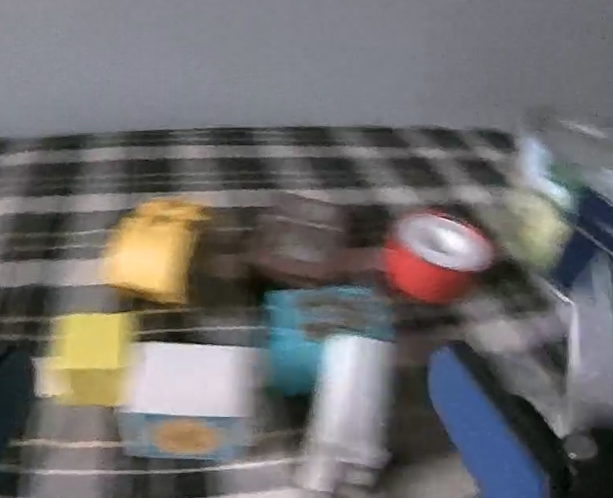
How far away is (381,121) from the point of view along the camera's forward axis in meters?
0.46

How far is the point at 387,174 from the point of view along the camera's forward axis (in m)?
0.36

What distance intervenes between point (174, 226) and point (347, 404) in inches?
4.24

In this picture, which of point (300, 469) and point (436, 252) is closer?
point (300, 469)

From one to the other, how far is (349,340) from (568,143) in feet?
1.18

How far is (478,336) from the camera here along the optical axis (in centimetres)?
23.2

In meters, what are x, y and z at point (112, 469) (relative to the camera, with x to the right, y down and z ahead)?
(-0.066, 0.081, 0.151)

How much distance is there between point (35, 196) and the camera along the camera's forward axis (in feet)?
0.92

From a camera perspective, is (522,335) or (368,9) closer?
(522,335)

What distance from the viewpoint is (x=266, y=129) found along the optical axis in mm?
399

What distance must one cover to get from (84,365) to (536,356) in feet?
0.68

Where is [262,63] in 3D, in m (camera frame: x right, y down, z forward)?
(-0.034, -0.156, 0.387)

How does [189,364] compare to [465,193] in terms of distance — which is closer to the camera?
[189,364]

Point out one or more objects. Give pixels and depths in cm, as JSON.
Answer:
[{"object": "yellow toy", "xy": [155, 258], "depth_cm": 19.8}, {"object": "brown block", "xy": [301, 242], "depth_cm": 24.8}, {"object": "white charger", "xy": [349, 404], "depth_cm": 14.8}, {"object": "yellow cube", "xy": [87, 365], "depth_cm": 15.9}, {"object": "red tape roll", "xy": [436, 258], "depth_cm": 24.8}, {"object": "white block", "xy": [190, 400], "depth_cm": 14.8}]

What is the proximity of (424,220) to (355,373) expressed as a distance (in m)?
0.14

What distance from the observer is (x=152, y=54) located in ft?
1.16

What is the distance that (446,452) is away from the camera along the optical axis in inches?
7.01

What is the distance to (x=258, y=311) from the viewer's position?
22.8 centimetres
